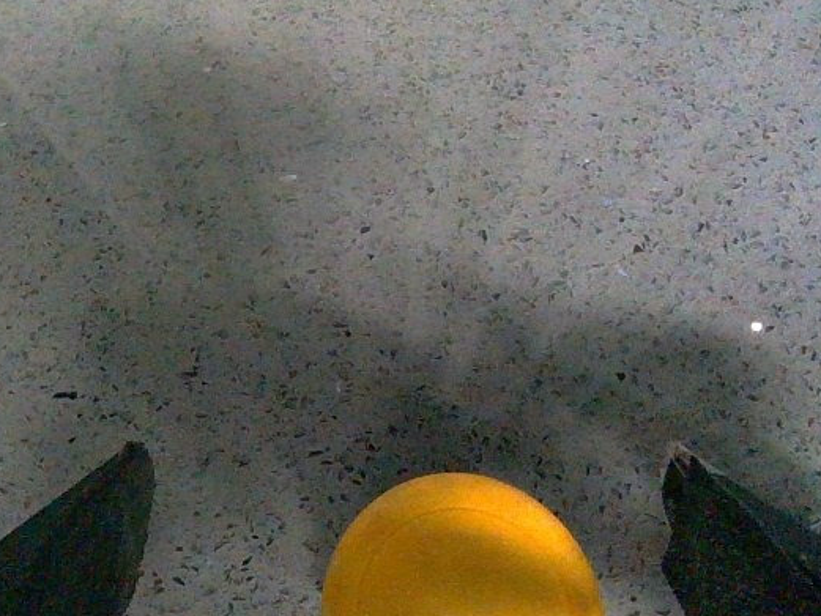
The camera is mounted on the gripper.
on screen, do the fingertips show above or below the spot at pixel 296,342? below
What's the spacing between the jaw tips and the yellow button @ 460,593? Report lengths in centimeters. 2.6cm
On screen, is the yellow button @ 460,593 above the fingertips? no
